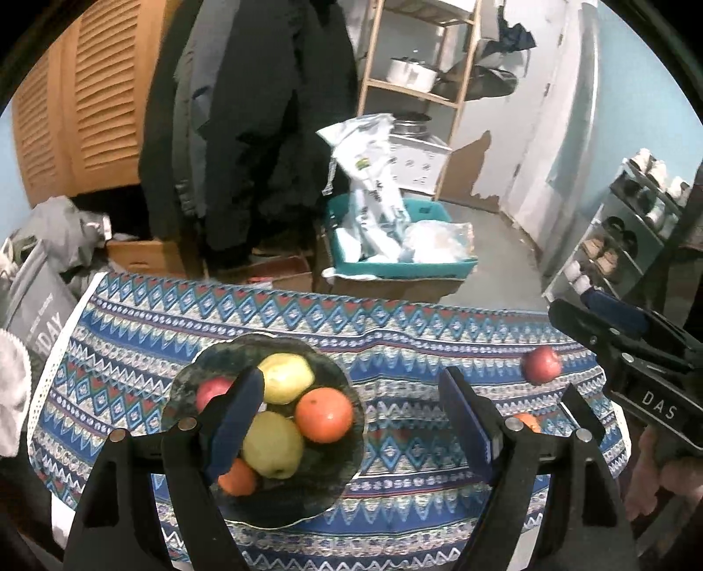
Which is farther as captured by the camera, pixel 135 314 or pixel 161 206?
pixel 161 206

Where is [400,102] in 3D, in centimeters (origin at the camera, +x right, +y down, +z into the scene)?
(19.0, -73.2, 81.7)

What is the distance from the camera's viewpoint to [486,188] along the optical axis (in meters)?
1.620

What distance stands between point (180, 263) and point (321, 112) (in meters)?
0.607

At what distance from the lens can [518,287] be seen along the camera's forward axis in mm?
1200

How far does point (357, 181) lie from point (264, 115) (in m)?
0.233

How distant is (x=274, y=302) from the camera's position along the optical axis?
1.353ft

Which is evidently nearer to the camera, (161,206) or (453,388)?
(453,388)

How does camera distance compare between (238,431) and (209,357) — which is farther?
(209,357)

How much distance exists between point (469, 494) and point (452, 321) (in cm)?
28.4

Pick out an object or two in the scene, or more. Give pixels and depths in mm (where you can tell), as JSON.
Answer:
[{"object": "teal bin", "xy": [395, 263], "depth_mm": 559}, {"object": "wooden shelf", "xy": [413, 92], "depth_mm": 574}, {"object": "red apple", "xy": [211, 393]}, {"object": "bench", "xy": [395, 325], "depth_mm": 398}, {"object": "small tangerine", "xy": [237, 476], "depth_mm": 215}, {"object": "shoe rack", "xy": [628, 237]}]

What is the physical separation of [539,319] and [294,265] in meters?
0.679

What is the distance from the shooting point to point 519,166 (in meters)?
1.468

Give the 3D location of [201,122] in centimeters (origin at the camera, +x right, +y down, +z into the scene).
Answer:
(-28.6, -33.5, 38.0)

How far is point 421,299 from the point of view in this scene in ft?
2.197

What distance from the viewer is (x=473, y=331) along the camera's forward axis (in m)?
0.437

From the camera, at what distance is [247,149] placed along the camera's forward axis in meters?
0.426

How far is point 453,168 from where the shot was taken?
151.2cm
